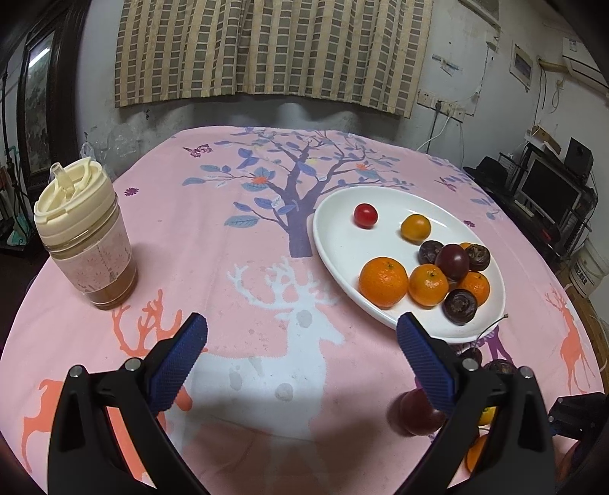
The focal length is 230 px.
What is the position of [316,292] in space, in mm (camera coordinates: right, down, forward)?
(14, 39, 217)

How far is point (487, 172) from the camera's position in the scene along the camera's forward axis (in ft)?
3.08

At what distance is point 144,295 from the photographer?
0.596ft

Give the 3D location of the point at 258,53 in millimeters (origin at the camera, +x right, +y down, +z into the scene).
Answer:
(-161, -739, 636)

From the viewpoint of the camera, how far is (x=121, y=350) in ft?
0.46

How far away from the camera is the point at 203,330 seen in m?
0.10

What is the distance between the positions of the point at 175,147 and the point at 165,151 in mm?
31

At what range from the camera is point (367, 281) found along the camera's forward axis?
0.628ft

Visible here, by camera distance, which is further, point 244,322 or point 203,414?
point 244,322

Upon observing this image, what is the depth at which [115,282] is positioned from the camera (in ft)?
0.52

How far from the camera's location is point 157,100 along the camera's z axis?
2.458ft

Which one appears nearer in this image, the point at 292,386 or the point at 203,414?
the point at 203,414

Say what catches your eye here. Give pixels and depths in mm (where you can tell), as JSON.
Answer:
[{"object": "cream-lidded drink bottle", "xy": [86, 236]}, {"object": "red cherry tomato", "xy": [365, 215], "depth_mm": 284}, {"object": "white oval plate", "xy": [335, 229], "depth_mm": 276}]

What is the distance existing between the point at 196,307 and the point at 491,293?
1.063 ft

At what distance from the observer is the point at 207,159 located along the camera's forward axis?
409mm

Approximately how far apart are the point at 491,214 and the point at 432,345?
533 mm

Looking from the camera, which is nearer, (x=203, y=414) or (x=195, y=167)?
(x=203, y=414)

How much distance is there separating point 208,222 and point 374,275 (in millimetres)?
201
